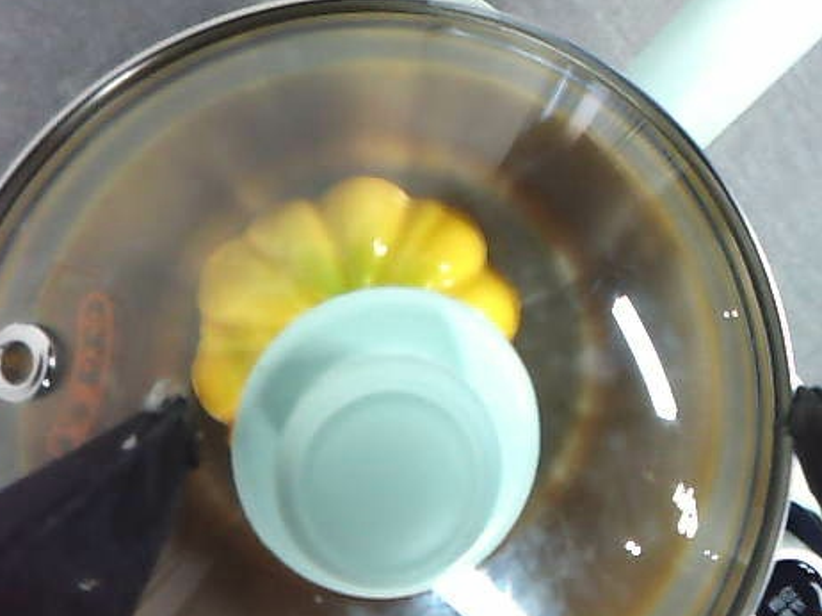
**Question:** What's the planar correction from the current tool axis to the yellow pumpkin seen at (358, 250)? In inches, please.
**Answer:** left: 1 inch / up: 1 inch

**Question:** How far from the tips of my gripper is the mint knob seen at (385, 437)? In inches, please.
**Answer:** 1 inch

